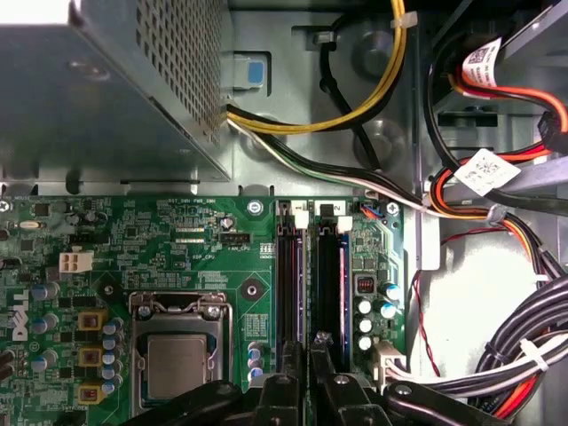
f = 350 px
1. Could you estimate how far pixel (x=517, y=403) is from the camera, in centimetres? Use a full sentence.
The distance between the lens and pixel (x=517, y=403) is 13.2 cm.
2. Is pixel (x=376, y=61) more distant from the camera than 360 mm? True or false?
false
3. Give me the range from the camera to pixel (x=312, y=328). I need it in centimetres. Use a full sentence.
Looking through the camera, pixel (x=312, y=328) is about 16.8 cm away.
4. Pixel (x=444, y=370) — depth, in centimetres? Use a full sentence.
From where the picture was taken, pixel (x=444, y=370) is about 19.6 cm away.
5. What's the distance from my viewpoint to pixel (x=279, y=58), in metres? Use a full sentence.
The depth of pixel (x=279, y=58) is 0.201 m.
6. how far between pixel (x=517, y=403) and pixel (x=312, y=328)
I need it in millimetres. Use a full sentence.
Measured in 3D, the distance from pixel (x=517, y=403) to pixel (x=312, y=328) is 85 mm.
